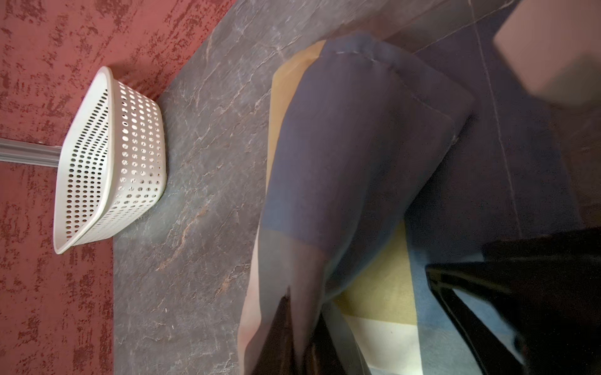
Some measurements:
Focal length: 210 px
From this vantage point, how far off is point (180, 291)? Around 31.6 centimeters.
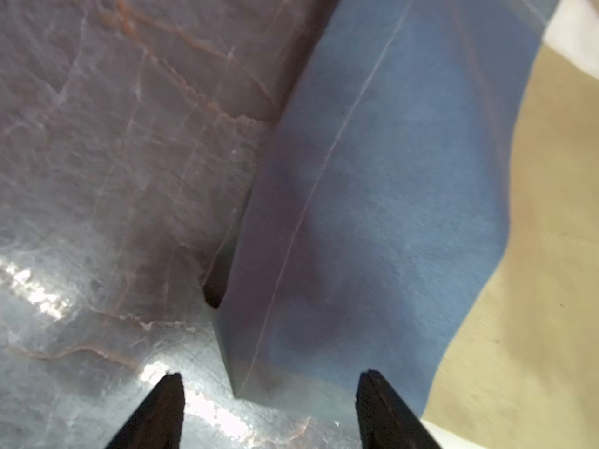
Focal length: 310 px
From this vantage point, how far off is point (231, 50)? Around 10.7 centimeters.
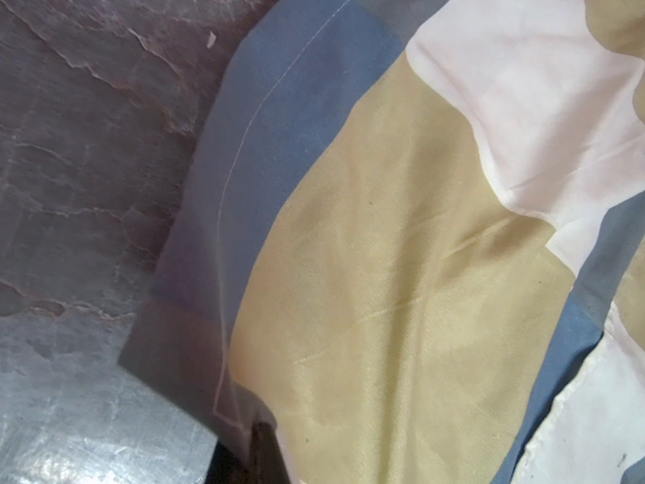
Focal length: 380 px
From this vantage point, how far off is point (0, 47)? Around 11.0 centimeters.
